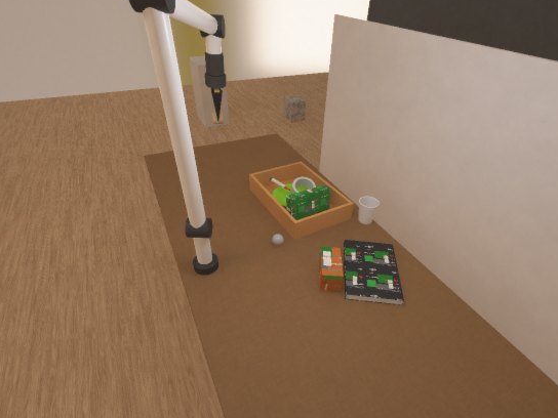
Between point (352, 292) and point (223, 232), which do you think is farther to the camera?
point (223, 232)

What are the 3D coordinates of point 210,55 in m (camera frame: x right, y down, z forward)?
(-0.204, -0.461, 1.002)

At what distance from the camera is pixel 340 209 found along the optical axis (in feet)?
3.896

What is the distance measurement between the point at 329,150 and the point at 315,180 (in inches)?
28.36

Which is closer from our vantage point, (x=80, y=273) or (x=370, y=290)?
(x=370, y=290)

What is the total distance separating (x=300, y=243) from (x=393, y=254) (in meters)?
0.321

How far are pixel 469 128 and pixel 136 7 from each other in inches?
42.86

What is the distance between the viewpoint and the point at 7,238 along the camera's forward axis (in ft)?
7.109

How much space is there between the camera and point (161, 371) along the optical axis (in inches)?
56.64

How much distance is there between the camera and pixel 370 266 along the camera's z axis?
1.012 metres

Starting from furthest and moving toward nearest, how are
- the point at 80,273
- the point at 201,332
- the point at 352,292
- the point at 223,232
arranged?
the point at 80,273 > the point at 223,232 > the point at 352,292 > the point at 201,332

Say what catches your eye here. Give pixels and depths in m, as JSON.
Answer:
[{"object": "box", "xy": [308, 202], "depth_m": 1.228}, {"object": "book", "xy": [371, 273], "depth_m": 0.990}, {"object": "cup", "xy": [367, 212], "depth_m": 1.184}]

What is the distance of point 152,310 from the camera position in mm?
1703

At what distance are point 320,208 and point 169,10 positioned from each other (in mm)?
837

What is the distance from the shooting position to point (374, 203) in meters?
1.218

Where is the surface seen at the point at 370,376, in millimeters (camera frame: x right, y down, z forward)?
(222, 405, 748)

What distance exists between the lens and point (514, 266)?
1.096m

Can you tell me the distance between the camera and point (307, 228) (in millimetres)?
1154
